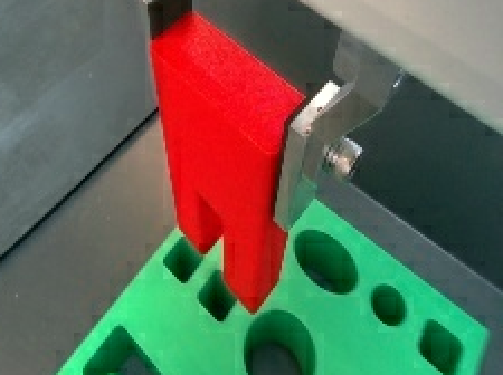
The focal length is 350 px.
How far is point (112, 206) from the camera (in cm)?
38.3
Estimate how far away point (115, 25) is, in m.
0.426
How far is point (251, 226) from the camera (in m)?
0.143
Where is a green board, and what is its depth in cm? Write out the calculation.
Location: (367, 344)
Edges: (79, 347), (483, 347)
Size in the image = 483 − 79 = 404 px
Actual size ≈ 29.8 cm
Distance from the camera = focal length × actual size / size in the image = 350 × 29.8 / 404 = 25.8 cm
